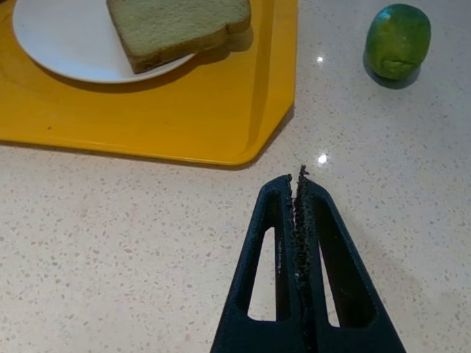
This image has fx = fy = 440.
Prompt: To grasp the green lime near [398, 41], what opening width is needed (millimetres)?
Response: Around 60 mm across.

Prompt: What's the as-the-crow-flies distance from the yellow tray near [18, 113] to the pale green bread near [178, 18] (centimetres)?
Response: That's roughly 17 cm.

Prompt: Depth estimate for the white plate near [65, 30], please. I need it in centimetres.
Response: It's 44 cm away.

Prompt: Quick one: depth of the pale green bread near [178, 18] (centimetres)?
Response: Looks like 42 cm.

